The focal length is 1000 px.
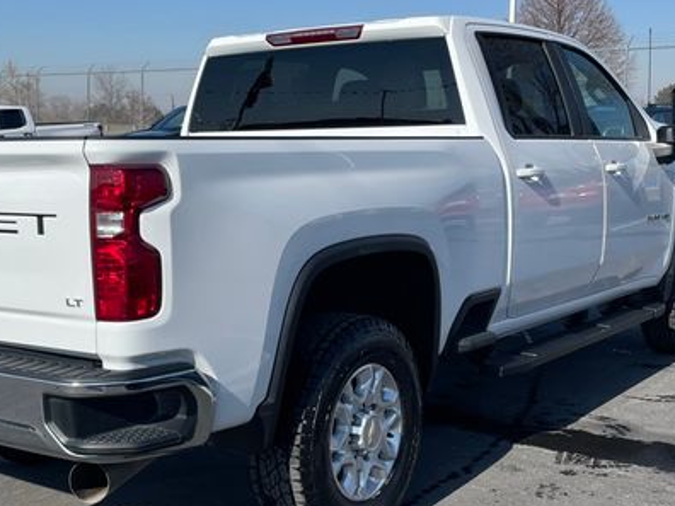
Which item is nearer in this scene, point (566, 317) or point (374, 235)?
point (374, 235)

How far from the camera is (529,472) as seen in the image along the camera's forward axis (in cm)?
472

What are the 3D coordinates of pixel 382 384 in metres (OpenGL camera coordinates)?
(0.17, -0.51, -3.92)

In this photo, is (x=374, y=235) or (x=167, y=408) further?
(x=374, y=235)

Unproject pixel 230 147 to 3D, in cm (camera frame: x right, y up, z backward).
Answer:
(-34, 34, -316)

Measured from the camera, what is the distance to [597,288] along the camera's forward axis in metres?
5.63

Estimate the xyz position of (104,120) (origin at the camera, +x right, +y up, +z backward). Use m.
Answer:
(-8.56, 4.90, -36.32)

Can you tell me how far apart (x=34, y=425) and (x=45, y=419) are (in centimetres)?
5

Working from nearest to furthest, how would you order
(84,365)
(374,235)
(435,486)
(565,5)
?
(84,365) < (374,235) < (435,486) < (565,5)

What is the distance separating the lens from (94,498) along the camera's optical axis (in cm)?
318

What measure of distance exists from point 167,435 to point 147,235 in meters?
0.61

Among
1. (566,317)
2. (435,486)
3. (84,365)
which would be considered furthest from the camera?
(566,317)

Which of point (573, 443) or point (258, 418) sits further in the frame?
point (573, 443)

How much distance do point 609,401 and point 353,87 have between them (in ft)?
8.04

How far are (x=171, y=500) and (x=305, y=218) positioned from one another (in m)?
1.63

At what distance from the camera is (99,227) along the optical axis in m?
2.89

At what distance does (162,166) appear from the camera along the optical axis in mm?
2906

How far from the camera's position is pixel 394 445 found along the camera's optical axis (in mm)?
4000

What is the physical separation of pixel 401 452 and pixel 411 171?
1.12m

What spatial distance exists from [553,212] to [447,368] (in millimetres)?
2091

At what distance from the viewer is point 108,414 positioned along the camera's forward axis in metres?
2.93

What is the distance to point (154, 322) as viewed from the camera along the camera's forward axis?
2.95 metres

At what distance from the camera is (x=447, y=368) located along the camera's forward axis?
265 inches
